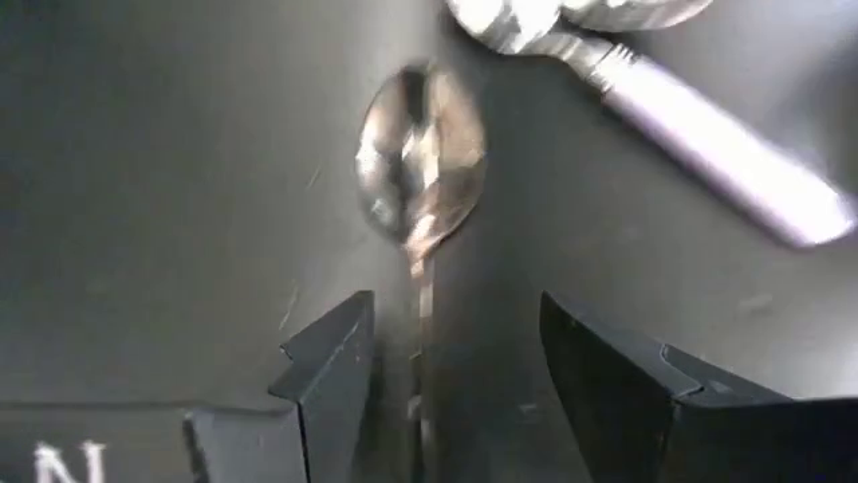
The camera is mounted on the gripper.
> Splitting the photo down the middle, which half would be wrong to throw away if the silver spoon @ (758, 176) is needed, left or right?
right
> Suppose two copies of the lilac handle @ (787, 199) slid sideways at the same speed in opposite directions. Which way, left or right, is the one that exits the photo first going?
right
